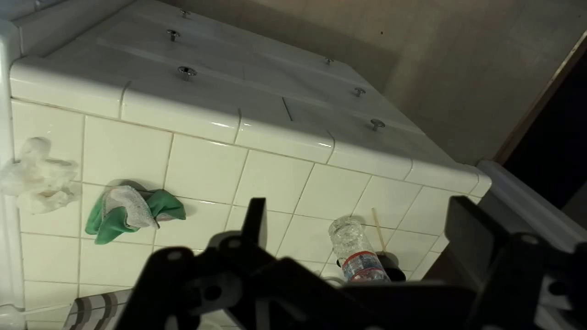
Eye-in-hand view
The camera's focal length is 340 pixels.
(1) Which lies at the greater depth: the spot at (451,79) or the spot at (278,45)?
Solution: The spot at (451,79)
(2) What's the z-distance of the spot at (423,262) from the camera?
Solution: Around 67.5 cm
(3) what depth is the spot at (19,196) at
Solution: Around 45.7 cm
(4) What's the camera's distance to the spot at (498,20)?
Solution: Around 131.3 cm
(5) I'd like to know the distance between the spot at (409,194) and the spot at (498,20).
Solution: Around 113.3 cm
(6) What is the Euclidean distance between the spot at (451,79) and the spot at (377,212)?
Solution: Around 107.1 cm
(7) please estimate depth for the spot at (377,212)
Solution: Around 58.3 cm
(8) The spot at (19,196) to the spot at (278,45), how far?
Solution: Around 75.3 cm
